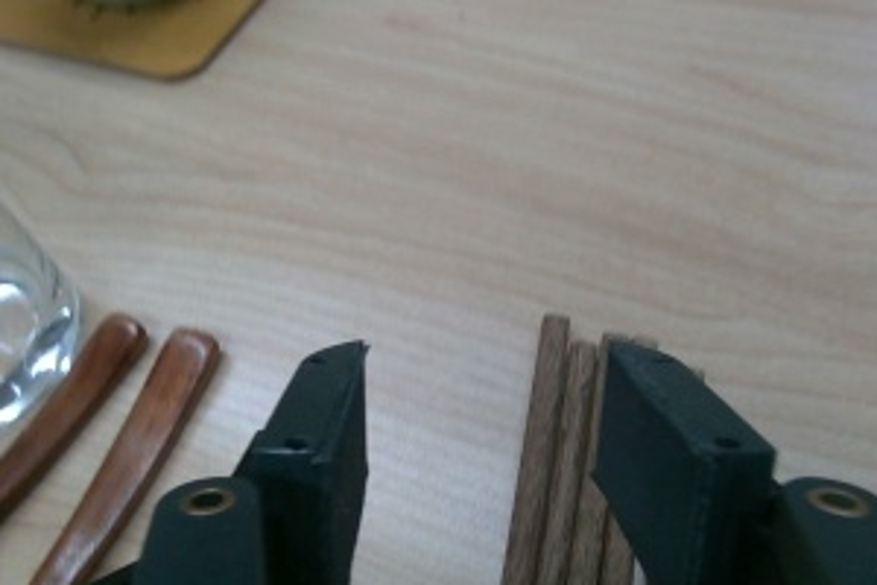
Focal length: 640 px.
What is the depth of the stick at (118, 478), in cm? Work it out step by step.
Actual size ≈ 1.3 cm
Endpoints: (101, 468), (144, 493)
Size in pixels = √((144 − 101)² + (493 − 468)²) = 50 px
Depth = focal length × actual size / size in pixels = 640 × 1.3 / 50 = 16.6 cm
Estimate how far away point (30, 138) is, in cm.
24.3
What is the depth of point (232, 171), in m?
0.220
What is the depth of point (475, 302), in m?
0.182
